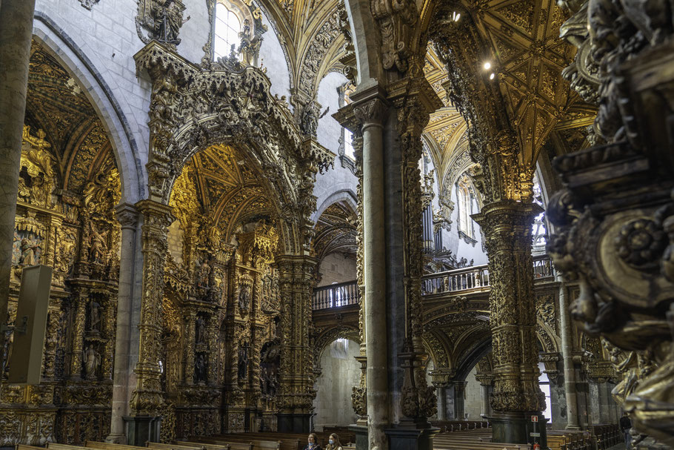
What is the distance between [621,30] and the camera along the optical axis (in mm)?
2119

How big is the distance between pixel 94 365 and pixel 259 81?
29.4ft

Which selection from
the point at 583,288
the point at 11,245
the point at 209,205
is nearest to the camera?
the point at 583,288

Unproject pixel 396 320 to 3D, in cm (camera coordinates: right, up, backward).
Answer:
(75, -120, -754)

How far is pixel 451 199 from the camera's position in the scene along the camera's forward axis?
30.2 m

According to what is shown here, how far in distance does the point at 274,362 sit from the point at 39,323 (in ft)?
65.7

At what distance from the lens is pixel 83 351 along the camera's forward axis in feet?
53.3

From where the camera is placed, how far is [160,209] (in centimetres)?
1347

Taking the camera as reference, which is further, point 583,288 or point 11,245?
point 11,245

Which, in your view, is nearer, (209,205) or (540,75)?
(540,75)

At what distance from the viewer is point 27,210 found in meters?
15.5

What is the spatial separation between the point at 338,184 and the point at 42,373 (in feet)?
38.1

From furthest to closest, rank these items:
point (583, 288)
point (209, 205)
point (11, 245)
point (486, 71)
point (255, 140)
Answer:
point (209, 205) > point (255, 140) > point (486, 71) > point (11, 245) > point (583, 288)

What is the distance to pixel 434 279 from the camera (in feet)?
76.7

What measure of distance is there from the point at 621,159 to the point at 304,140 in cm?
1692

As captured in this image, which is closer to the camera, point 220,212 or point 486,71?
point 486,71

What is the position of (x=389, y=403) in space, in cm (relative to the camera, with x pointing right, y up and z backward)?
(65, -218, -731)

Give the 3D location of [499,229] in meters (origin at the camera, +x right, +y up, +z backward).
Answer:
(3.56, -0.10, -13.12)

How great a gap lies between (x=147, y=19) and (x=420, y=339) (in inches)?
442

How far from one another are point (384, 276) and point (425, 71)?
58.6 ft

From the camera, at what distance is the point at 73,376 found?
15.7 metres

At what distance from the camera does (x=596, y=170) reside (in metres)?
1.97

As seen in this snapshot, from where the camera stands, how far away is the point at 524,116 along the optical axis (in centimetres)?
1395
